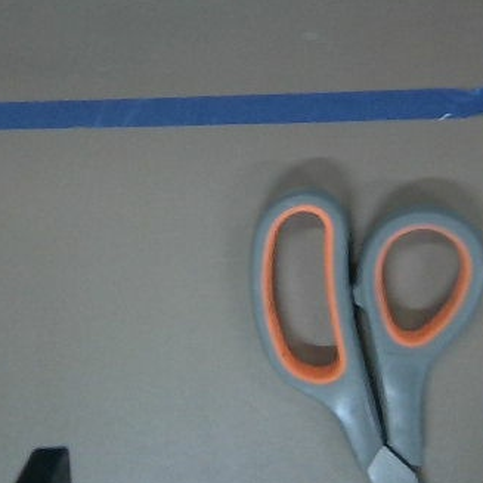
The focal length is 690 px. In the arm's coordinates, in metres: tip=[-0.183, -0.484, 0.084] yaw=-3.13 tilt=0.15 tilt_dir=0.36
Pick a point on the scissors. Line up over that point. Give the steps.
Scissors: at (384, 429)
Going straight down, the gripper lands at: (295, 329)
Gap right in the picture ≈ 0.032 m
Gap up in the picture ≈ -0.035 m
Picture right, in the arm's axes = (cos(yaw), sin(yaw)) = (cos(-3.13), sin(-3.13)) = (-1.000, -0.012)
Picture up, in the arm's axes = (-sin(yaw), cos(yaw)) = (0.012, -1.000)
Move = gap right × picture right + gap up × picture up = 0.032 × (-1.000, -0.012) + (-0.035) × (0.012, -1.000) = (-0.032, 0.035) m
Target = tip + move = (-0.183, -0.484) + (-0.032, 0.035) = (-0.215, -0.449) m
Length of the move = √((-0.032)² + 0.035²) = 0.047 m
Lined up to begin with (within 0.02 m)? 0.047 ≥ 0.02, so no
